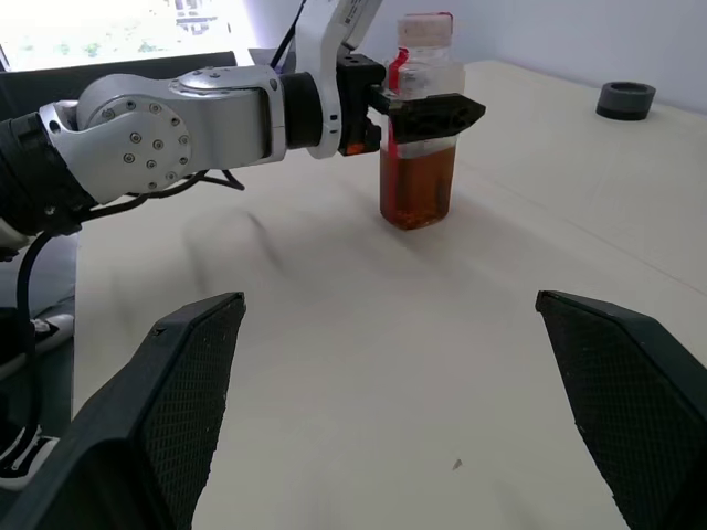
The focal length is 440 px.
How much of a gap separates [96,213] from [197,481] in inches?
10.03

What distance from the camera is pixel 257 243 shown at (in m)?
0.371

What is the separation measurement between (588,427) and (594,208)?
367 mm

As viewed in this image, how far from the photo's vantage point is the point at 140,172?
10.09 inches

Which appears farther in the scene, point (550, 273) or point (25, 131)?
point (550, 273)

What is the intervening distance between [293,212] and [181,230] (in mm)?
103

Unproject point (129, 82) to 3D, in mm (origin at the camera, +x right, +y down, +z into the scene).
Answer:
(-125, -107, 248)

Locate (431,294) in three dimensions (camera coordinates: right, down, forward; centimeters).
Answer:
(6.0, 1.9, 31.0)

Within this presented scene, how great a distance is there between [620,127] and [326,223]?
420 millimetres

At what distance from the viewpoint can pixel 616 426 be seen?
7.4 centimetres

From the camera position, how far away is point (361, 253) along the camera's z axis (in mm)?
355

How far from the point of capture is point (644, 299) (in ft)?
0.969

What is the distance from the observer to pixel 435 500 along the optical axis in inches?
7.63

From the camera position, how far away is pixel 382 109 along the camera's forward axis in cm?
29.1

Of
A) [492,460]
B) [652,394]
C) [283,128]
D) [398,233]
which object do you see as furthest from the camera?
[398,233]

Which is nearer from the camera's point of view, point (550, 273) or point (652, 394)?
point (652, 394)

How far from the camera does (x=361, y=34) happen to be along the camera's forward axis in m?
0.278

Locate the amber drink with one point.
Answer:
(417, 189)
